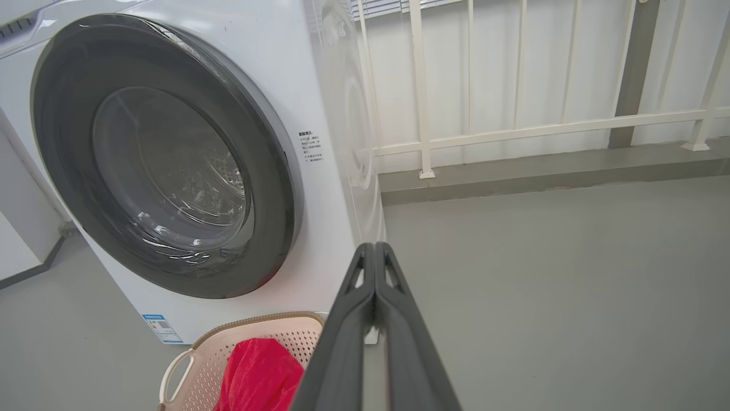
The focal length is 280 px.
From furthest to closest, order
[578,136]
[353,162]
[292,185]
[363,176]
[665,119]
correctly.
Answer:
[578,136]
[665,119]
[363,176]
[353,162]
[292,185]

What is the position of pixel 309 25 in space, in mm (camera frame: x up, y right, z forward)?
(240, -68, 371)

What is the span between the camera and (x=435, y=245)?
37.53 inches

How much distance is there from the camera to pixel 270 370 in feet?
1.696

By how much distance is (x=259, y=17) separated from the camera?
1.182 feet

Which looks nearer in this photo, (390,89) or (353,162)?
(353,162)

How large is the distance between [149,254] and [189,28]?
0.423 metres

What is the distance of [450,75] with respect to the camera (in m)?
1.173

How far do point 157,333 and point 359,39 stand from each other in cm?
122.6

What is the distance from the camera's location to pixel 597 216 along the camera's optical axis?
0.914 m

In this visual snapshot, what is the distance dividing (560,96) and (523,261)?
80.9cm

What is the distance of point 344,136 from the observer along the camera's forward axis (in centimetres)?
48.8

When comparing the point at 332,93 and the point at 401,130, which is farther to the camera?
the point at 401,130

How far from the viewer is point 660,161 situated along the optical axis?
3.285 feet

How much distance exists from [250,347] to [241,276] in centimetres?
16.4

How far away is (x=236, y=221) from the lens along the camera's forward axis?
535mm

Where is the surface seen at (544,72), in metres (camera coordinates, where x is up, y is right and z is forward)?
(0.543, 0.761, 1.121)

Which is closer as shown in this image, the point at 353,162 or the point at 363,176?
the point at 353,162

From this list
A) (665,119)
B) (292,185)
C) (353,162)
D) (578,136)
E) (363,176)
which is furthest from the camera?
(578,136)

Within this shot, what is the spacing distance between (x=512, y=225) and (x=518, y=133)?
45.6 centimetres

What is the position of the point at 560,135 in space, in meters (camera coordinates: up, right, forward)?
(0.316, 0.919, 1.250)

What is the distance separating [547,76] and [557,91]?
79 millimetres

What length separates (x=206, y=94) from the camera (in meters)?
0.376
